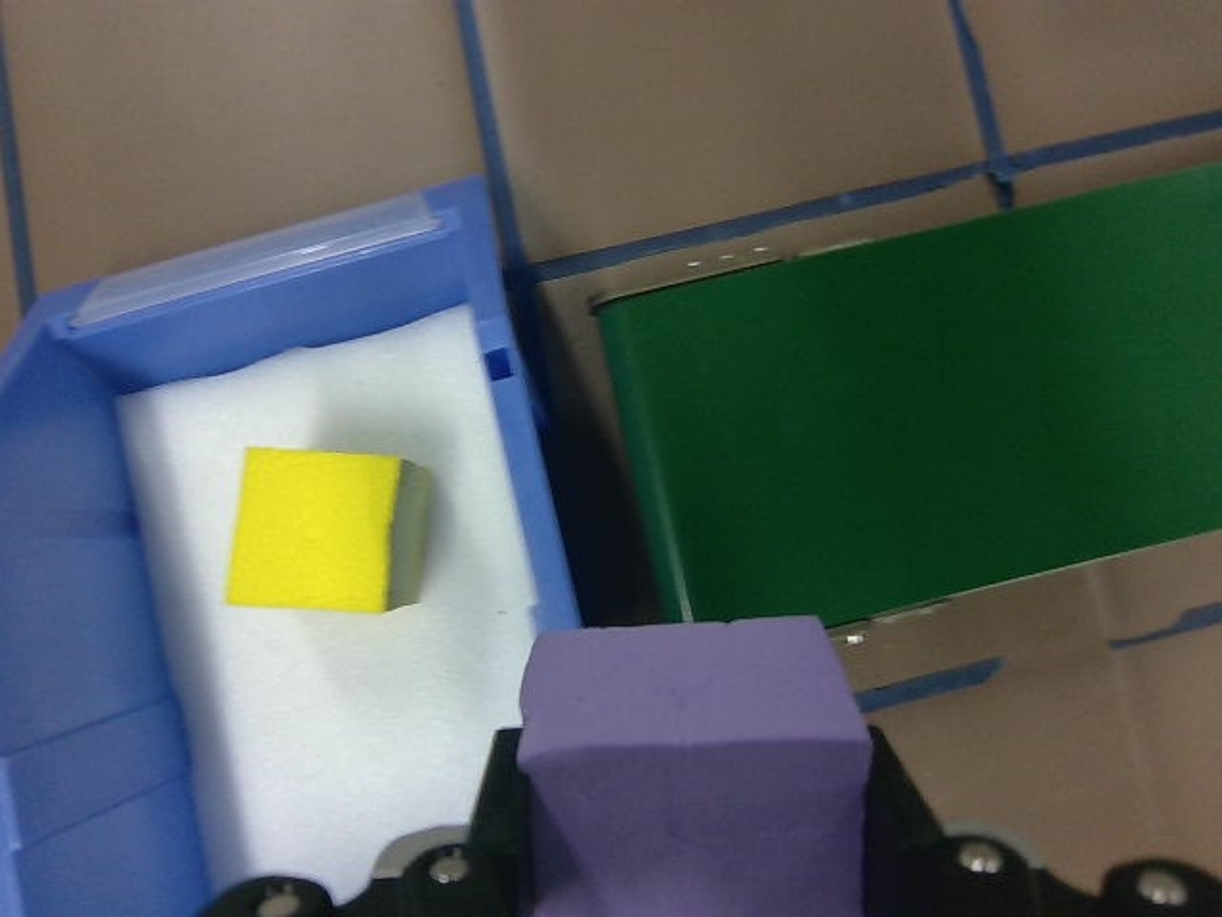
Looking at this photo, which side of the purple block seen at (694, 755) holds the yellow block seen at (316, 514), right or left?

left

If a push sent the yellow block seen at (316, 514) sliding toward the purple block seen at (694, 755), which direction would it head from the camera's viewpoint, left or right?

right

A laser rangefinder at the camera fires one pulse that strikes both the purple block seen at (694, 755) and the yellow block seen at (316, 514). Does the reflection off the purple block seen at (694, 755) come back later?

no

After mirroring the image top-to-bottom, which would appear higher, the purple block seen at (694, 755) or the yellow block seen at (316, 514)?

the purple block

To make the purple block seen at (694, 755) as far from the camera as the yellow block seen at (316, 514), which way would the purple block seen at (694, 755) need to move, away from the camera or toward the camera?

away from the camera

